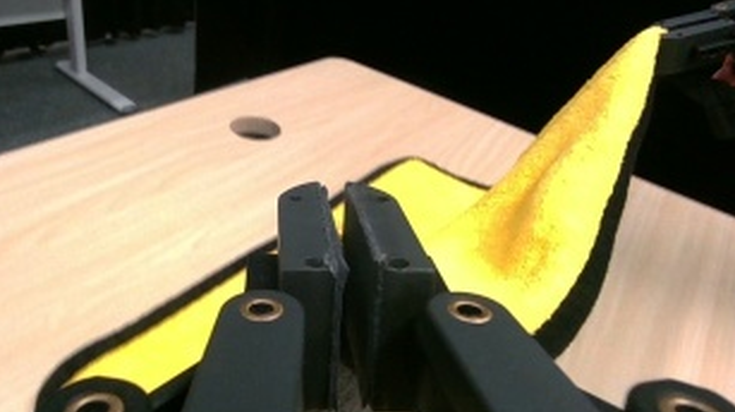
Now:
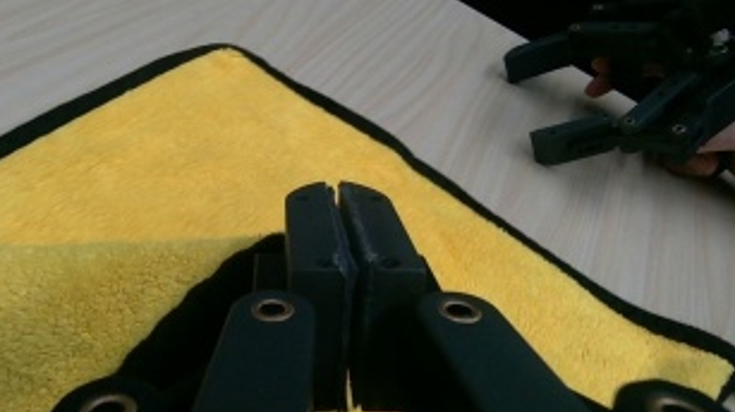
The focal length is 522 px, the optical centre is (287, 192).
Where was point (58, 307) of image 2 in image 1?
hidden
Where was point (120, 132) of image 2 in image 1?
hidden
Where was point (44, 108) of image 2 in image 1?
hidden
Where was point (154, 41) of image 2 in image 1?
hidden
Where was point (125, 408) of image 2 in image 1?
on the gripper
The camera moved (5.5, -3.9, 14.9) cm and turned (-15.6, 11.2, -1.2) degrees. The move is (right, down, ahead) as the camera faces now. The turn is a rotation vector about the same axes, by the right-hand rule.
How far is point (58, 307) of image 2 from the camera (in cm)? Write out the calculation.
Match in image 1: hidden, so can't triangulate
Estimated depth ≈ 15.3 cm
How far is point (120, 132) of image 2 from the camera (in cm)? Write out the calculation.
Match in image 1: hidden, so can't triangulate
Estimated depth ≈ 22.8 cm
